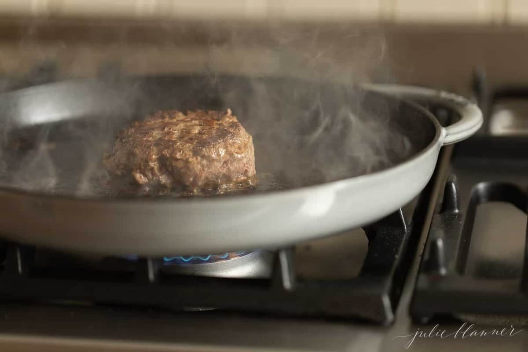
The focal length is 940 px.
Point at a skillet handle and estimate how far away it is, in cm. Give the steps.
Pixel: (445, 100)
Endpoints: (366, 84), (480, 126)
Span in the image = √((480 − 366)² + (126 − 84)²) = 121 px
Actual span ≈ 8.3 cm
Depth = focal length × actual span ÷ span in the image = 940 × 8.3 ÷ 121 = 64.5 cm
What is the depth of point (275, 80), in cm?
77.4
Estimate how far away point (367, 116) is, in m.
0.712
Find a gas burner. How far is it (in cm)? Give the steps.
Pixel: (222, 264)
Endpoints: (163, 265), (271, 264)
Span in the image = √((271 − 163)² + (265 − 264)²) = 108 px
Actual span ≈ 6.4 cm
Depth = focal length × actual span ÷ span in the image = 940 × 6.4 ÷ 108 = 55.7 cm
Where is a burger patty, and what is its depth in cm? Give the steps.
Pixel: (184, 150)
Endpoints: (104, 155), (253, 148)
Span in the image = √((253 − 104)² + (155 − 148)²) = 149 px
Actual span ≈ 9.7 cm
Depth = focal length × actual span ÷ span in the image = 940 × 9.7 ÷ 149 = 61.2 cm
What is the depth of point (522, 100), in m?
0.837
